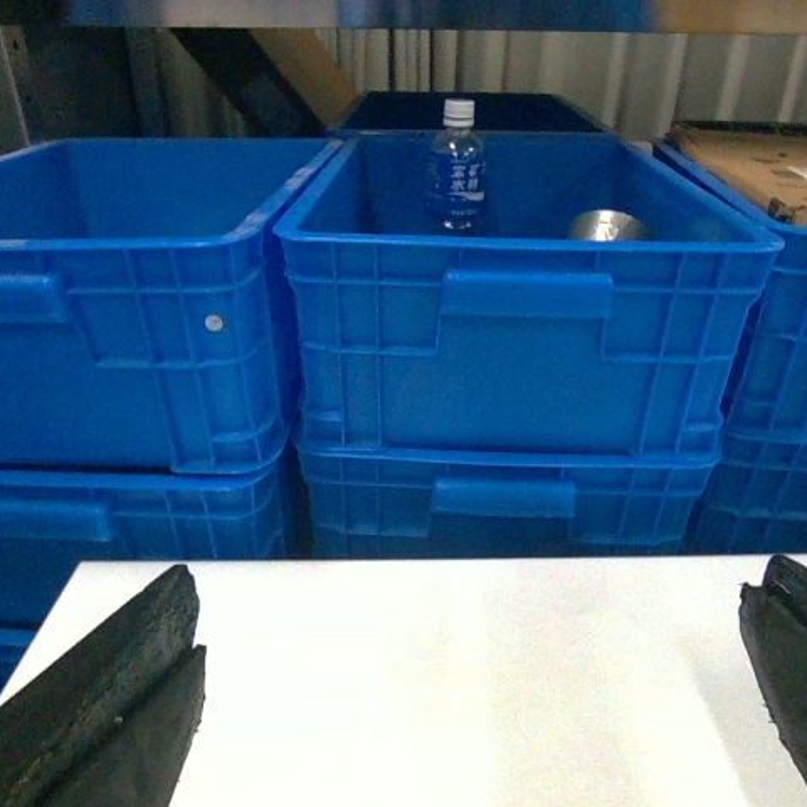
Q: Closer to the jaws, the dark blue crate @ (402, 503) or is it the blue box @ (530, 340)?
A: The blue box.
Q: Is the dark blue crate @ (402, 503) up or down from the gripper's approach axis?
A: Down.
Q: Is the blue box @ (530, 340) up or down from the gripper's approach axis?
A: Down.
